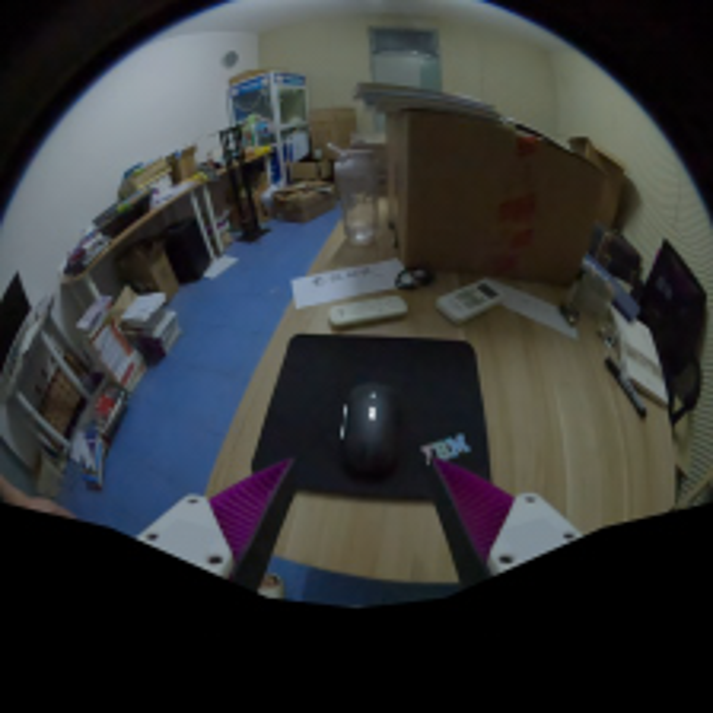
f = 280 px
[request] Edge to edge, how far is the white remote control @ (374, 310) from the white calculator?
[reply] 5.0 centimeters
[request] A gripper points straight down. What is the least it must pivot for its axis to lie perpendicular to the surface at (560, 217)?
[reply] 88 deg
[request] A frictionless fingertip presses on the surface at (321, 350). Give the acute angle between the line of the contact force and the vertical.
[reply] 2 deg
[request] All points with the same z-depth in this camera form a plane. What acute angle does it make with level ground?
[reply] 40 deg
